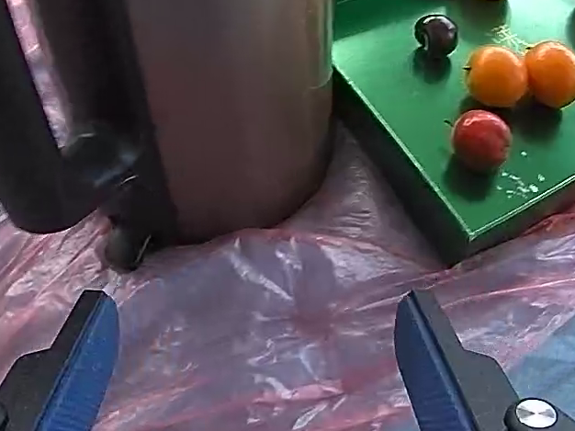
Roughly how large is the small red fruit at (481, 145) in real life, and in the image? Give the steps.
True size ≈ 3.3 cm
Opposite edges: (481, 109), (481, 172)
Size in pixels = 172 − 109 = 63 px
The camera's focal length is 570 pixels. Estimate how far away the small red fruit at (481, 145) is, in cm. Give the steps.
Distance = focal length × true size / size in pixels = 570 × 3.3 / 63 = 29.9 cm
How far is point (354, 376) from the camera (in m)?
0.224
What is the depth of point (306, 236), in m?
0.265
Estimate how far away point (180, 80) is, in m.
0.206
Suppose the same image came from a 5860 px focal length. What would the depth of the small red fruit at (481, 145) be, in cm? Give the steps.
Distance = focal length × true size / size in pixels = 5860 × 3.3 / 63 = 307.0 cm
